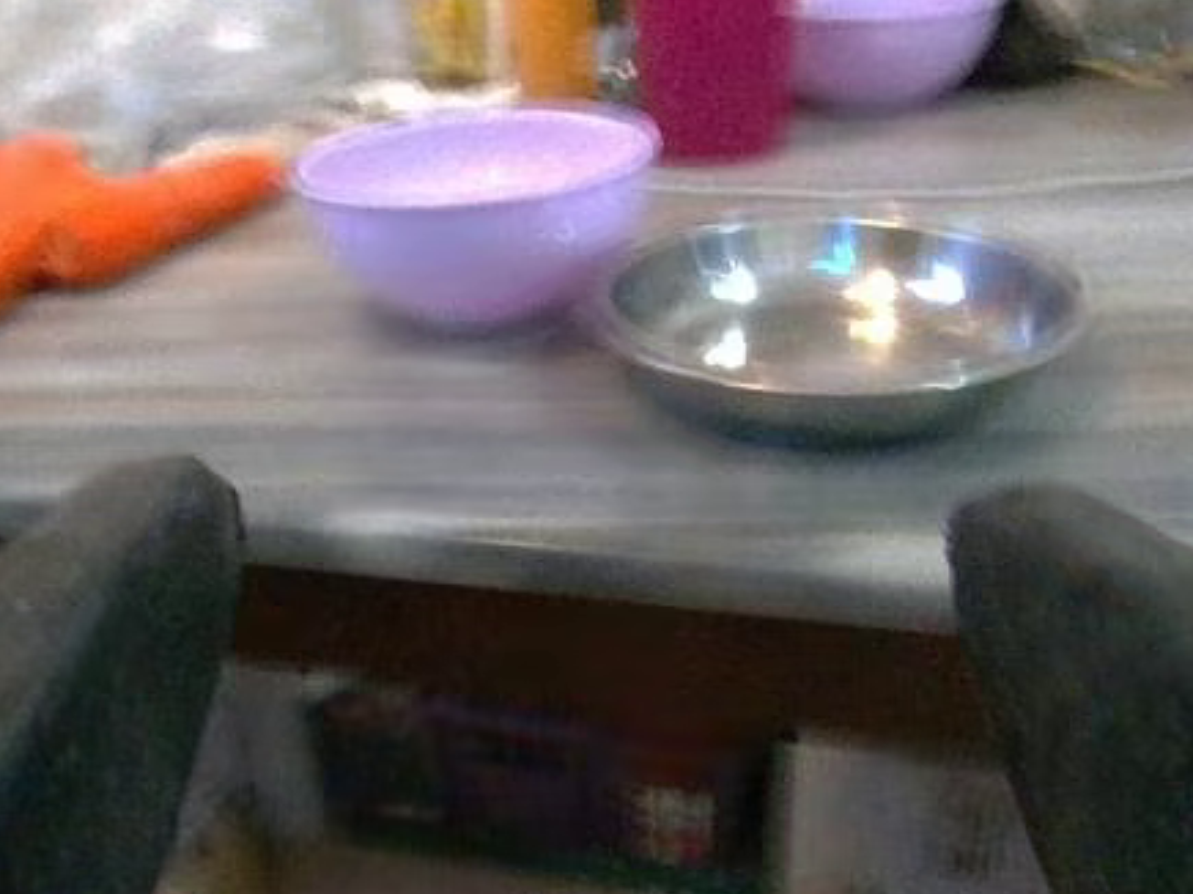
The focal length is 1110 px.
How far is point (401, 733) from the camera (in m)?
1.004
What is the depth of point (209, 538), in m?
0.092
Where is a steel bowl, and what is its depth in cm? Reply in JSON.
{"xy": [835, 316], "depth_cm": 39.6}
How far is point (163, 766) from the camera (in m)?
0.080
